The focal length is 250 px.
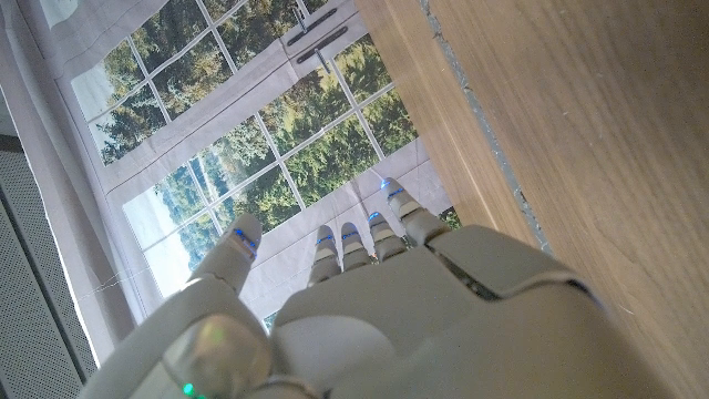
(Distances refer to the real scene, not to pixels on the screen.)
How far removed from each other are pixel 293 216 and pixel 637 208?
0.49 metres

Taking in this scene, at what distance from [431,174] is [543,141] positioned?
12.90 inches

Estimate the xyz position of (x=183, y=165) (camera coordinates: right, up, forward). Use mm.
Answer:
(-385, 85, 576)

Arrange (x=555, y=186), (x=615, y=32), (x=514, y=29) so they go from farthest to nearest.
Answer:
(x=555, y=186), (x=514, y=29), (x=615, y=32)

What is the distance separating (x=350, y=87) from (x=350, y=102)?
0.098 feet

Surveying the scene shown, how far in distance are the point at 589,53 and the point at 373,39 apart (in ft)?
1.47

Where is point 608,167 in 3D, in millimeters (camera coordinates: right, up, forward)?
(149, 20, 142)

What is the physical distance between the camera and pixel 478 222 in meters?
0.40

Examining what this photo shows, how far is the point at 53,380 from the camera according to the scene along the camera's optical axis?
0.95m

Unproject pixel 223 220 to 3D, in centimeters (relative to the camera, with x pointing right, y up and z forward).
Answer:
(-28.4, -3.0, 56.0)

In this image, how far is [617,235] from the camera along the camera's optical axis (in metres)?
0.16

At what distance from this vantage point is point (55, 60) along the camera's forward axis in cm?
63.4

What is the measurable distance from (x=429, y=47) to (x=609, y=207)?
0.732 ft

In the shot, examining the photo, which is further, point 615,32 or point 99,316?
point 99,316

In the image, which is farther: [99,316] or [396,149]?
[99,316]

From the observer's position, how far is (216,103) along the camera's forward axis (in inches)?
22.30

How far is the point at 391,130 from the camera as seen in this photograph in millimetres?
516

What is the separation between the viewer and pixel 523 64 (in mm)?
166

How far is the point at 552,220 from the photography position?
8.41 inches

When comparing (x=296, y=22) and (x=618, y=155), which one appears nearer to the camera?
(x=618, y=155)

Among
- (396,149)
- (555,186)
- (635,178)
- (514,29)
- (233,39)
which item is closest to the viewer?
(635,178)

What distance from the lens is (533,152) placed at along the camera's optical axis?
0.647 feet

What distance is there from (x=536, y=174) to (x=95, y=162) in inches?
34.54
